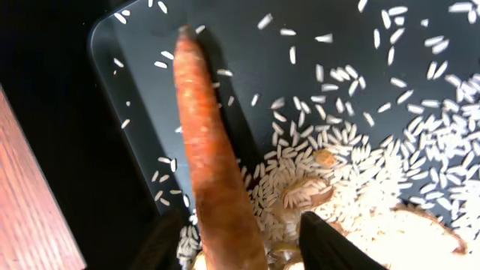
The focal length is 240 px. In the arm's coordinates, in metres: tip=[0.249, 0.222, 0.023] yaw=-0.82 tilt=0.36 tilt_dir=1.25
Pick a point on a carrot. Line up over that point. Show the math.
Carrot: pixel (232, 241)
Where the gripper would land: (240, 217)
Offset right in the image ~ -0.003 m
Offset up in the image ~ -0.009 m
Image right, in the arm's axes = (cos(yaw), sin(yaw)) = (cos(-0.82), sin(-0.82)) = (0.682, -0.731)
Image up, in the arm's axes = (-sin(yaw), cos(yaw)) = (0.731, 0.682)
Move = offset right * image right + offset up * image up = -0.003 * (0.682, -0.731) + (-0.009) * (0.731, 0.682) = (-0.009, -0.004) m
New position = tip + move = (0.249, 0.222) + (-0.009, -0.004) = (0.240, 0.218) m
Length of the move = sqrt((-0.009)**2 + (-0.004)**2) = 0.010 m
Lined up before the move (within 0.02 m)? 0.010 < 0.02, so yes
